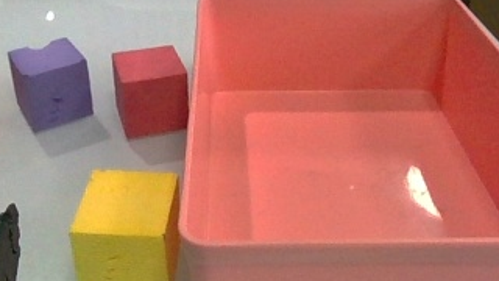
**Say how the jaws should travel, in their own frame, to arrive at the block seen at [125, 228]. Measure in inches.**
Measured from the fingertips in the gripper's own frame, the block seen at [125, 228] lies 2.2 inches left, 7.8 inches down and 8.2 inches forward.

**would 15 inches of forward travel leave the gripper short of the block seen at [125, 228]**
no

